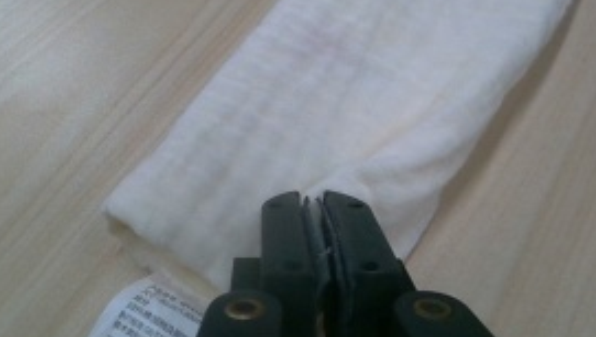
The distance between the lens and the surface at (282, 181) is 12 cm.
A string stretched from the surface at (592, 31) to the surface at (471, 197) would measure 8 cm.
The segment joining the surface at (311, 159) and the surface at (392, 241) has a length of 3 cm.
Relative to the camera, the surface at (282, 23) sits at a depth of 16 cm.
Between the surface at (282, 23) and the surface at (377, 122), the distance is 5 cm.
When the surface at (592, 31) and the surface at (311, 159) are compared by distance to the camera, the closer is the surface at (311, 159).
